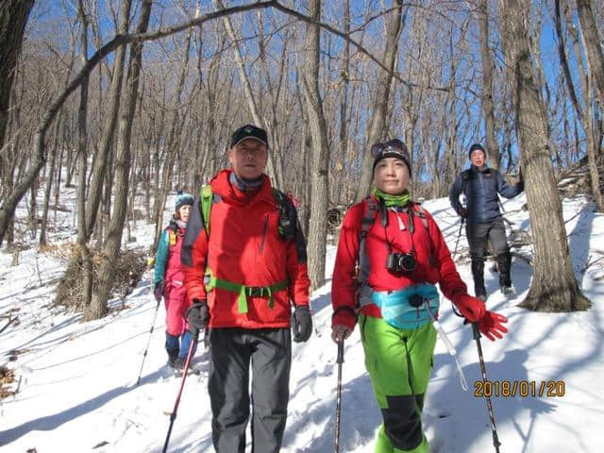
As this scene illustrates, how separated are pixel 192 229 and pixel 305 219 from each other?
37.3ft

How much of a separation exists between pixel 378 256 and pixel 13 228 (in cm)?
2505

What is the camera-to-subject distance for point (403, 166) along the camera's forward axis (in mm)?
2520

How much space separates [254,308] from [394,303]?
830 millimetres

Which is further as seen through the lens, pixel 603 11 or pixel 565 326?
pixel 603 11

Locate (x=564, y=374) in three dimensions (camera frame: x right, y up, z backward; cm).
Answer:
(225, -126, -338)

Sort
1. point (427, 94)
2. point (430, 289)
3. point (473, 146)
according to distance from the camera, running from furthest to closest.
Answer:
point (427, 94)
point (473, 146)
point (430, 289)

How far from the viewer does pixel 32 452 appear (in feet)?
11.4

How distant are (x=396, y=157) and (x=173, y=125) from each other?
15.5m

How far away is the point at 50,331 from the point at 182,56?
11438mm

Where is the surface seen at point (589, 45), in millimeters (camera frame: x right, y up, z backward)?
(4285, 2695, -5898)

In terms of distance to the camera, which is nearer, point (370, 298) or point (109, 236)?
point (370, 298)

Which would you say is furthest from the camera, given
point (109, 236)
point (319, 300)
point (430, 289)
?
point (109, 236)

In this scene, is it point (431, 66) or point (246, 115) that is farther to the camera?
point (246, 115)

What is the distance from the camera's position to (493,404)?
3.08 meters

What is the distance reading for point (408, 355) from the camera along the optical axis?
2211 millimetres

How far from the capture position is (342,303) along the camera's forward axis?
7.57 ft

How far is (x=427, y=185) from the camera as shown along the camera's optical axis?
2911 centimetres

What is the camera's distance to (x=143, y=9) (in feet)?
25.2

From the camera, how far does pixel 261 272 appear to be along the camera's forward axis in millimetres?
2447

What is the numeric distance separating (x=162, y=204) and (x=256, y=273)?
13326 mm

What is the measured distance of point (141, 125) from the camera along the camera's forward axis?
60.7 ft

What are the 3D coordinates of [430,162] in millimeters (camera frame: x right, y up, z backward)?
(7363, 3641, -22609)
